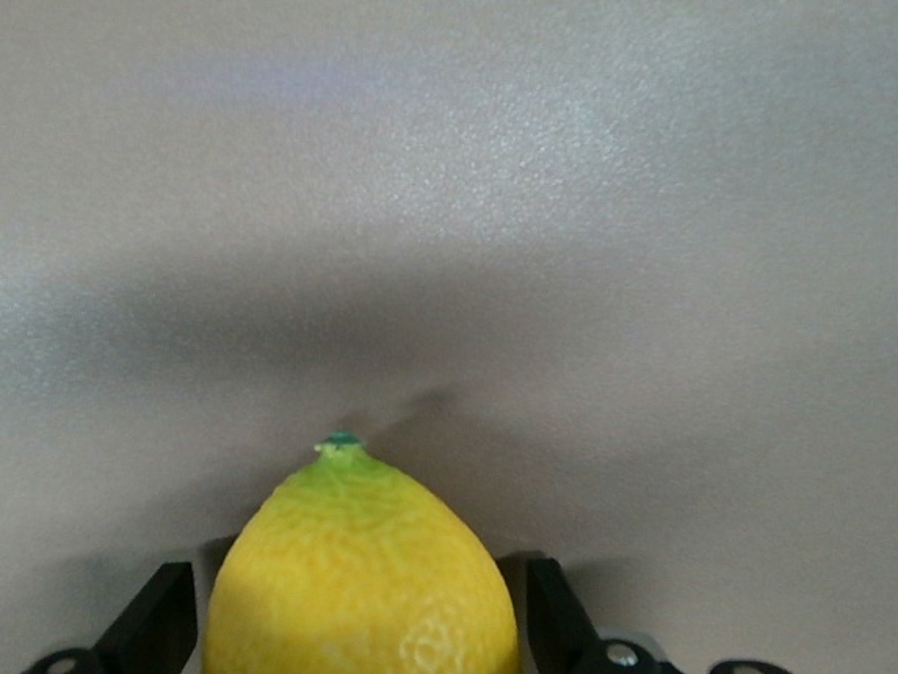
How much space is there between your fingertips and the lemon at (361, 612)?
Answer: Around 6.1 centimeters, I'd say.
